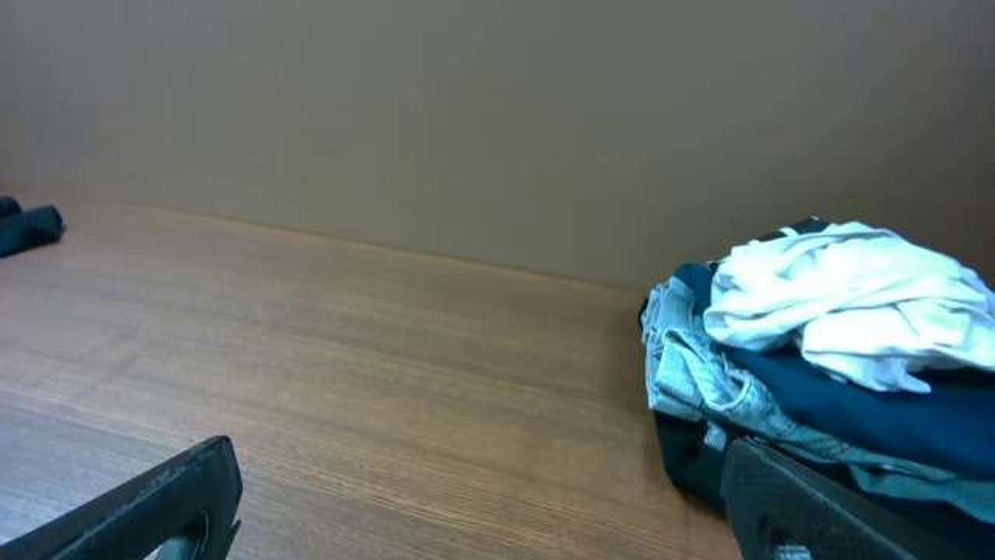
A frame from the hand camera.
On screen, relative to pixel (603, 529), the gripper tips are higher.
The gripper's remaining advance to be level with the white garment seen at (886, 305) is 22.4 cm.
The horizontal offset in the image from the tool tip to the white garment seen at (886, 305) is 26.0 cm to the right.
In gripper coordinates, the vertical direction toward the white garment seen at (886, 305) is down.
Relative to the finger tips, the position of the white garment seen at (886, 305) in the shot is higher.
